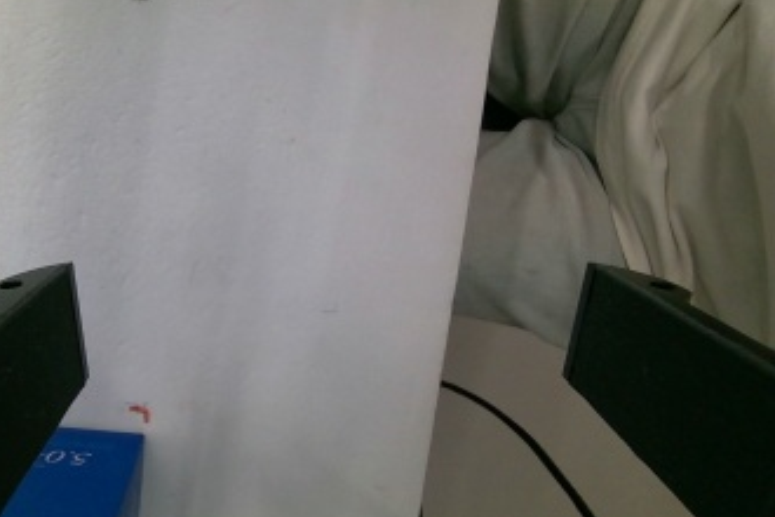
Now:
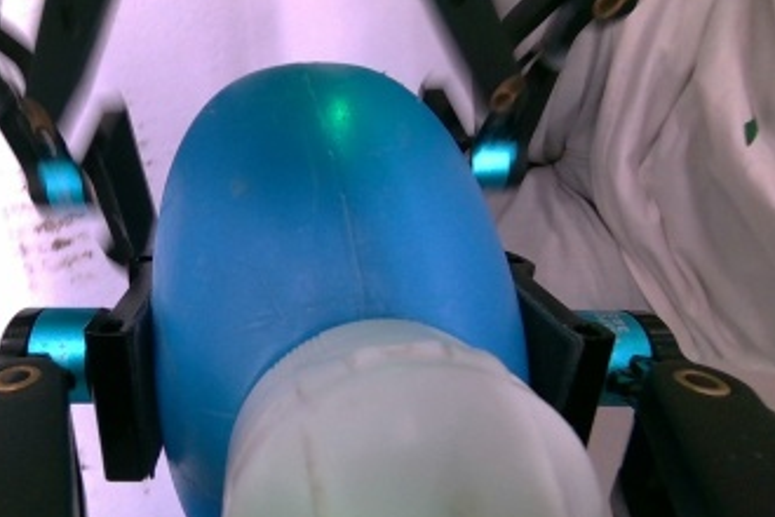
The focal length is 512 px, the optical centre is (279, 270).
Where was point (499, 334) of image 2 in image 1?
out of view
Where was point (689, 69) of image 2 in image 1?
[733, 4]
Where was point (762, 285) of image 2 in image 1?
[760, 255]
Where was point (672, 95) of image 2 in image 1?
[708, 31]
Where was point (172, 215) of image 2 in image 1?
moved
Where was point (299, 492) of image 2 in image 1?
moved
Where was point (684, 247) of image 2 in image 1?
[684, 204]
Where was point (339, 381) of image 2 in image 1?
out of view
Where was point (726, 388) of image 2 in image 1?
on the gripper
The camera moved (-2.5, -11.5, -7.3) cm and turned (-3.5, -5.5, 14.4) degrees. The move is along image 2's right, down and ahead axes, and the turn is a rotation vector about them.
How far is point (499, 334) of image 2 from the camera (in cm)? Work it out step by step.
Match in image 1: out of view, so can't triangulate
Depth: about 8.1 cm
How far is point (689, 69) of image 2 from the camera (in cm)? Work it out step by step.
Match in image 1: (733, 4)
Lens distortion: small
Without the rotation = (733, 4) rotated by (3.5, 5.5, -14.4) degrees = (752, -192)
Parallax in y = -192 - 69 = -261 px
Pixels from centre = -192 - 270 = -462 px
Depth = (focal length * move down - pixels from centre * move ahead) / parallax = (512 * (-11.5) - (-462) * (-7.3)) / (-261) = (-5888 - 3372.6) / (-261) = -9260.6 / (-261) = 35.5 cm
